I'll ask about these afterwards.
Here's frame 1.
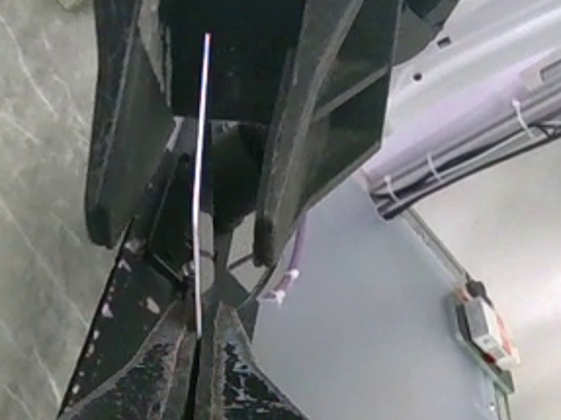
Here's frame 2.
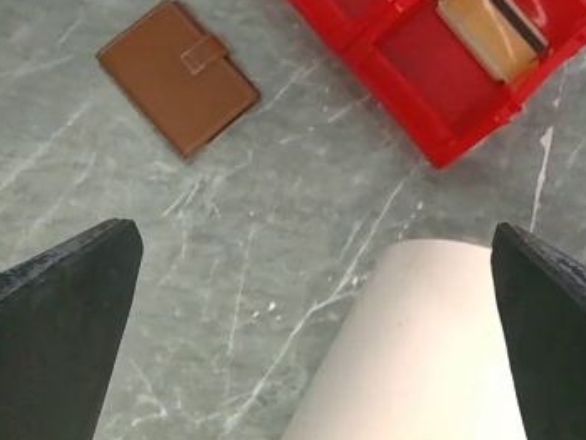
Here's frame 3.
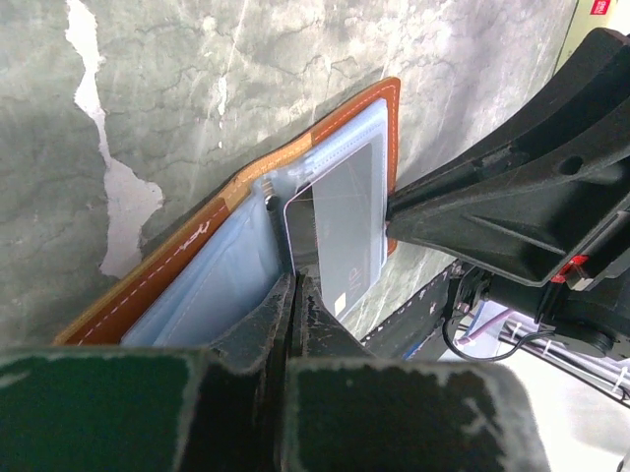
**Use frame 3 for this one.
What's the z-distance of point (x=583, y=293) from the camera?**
341 mm.

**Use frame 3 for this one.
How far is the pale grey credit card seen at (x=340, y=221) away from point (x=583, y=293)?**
The distance is about 298 mm.

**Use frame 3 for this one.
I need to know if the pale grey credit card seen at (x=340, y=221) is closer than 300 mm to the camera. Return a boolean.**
True

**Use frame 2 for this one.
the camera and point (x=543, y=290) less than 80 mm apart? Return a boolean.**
False

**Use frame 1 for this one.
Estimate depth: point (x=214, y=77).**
Roughly 231 mm.

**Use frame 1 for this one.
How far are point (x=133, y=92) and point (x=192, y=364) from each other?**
About 87 mm apart.

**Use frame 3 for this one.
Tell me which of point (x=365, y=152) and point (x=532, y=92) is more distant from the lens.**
point (x=532, y=92)

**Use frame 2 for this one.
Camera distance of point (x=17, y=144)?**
That's 491 mm.

